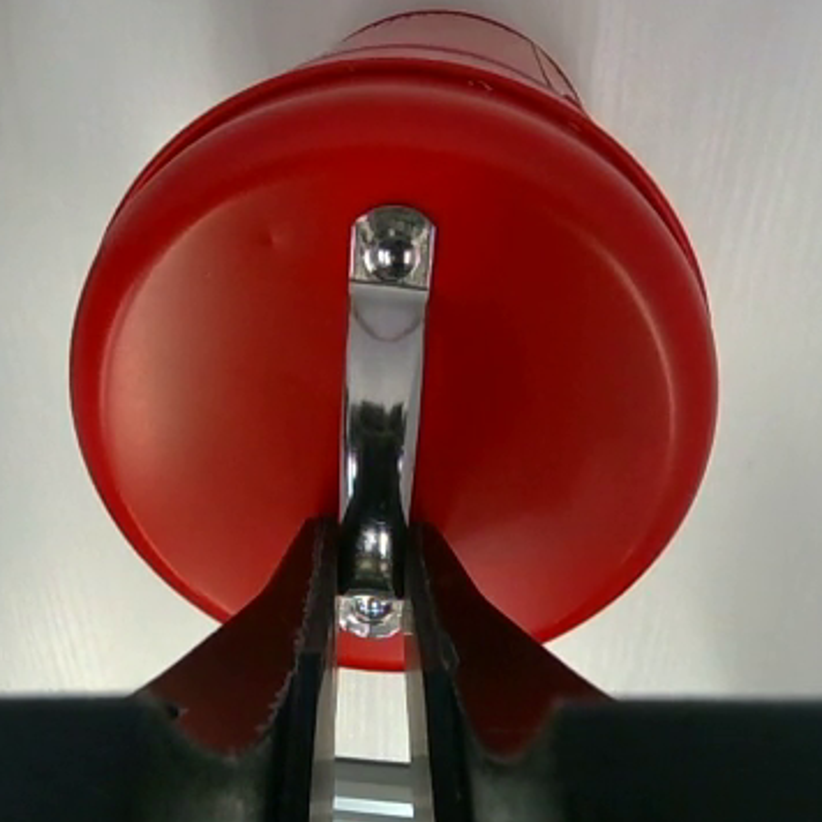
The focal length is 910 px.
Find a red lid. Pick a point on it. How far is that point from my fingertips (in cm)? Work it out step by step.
Where the fingertips would meet: pixel (372, 539), depth ~ 14.9 cm
Red lid: pixel (571, 382), depth ~ 13.6 cm
Forward = object depth - fingertip depth = 13.6 - 14.9 = -1.3 cm
Right of the fingertips ~ 3.0 cm
Down from the fingertips ~ -2.5 cm
Total distance = sqrt(forward**2 + right**2 + down**2) = sqrt((-1.3)**2 + 3.0**2 + (-2.5)**2) = 4.1 cm
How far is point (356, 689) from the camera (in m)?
0.408
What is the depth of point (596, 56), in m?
0.280
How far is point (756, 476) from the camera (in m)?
0.340
